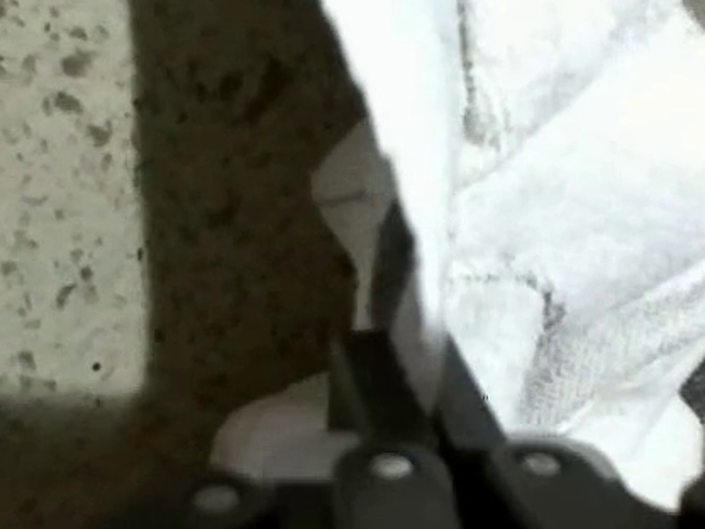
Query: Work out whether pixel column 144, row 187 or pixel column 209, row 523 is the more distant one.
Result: pixel column 144, row 187
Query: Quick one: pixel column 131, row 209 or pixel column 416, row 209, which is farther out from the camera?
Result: pixel column 131, row 209
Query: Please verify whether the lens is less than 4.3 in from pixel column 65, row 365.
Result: No.
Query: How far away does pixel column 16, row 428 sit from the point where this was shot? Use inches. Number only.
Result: 10.5
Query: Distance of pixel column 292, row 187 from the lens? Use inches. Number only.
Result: 11.0
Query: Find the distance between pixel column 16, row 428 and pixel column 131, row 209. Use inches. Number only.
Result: 2.2
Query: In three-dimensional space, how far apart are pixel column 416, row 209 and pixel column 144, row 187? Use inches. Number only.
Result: 4.5
